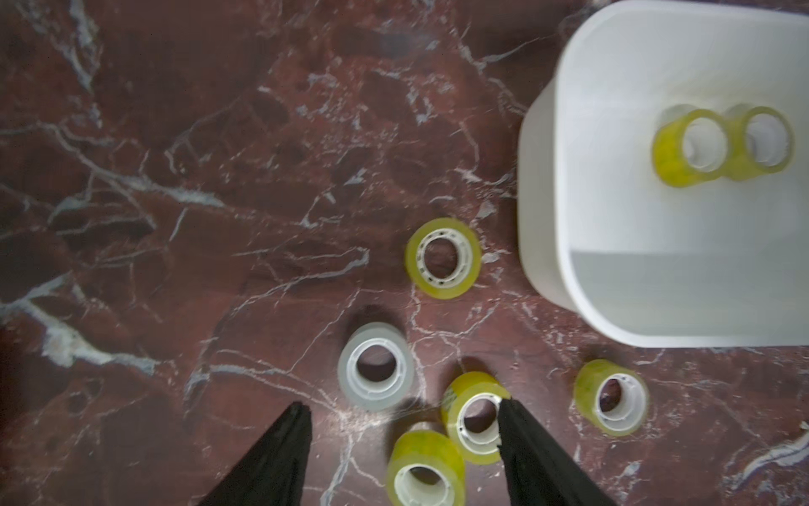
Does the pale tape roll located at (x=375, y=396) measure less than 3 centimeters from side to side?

no

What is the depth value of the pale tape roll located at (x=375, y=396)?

That's 0.175 meters.

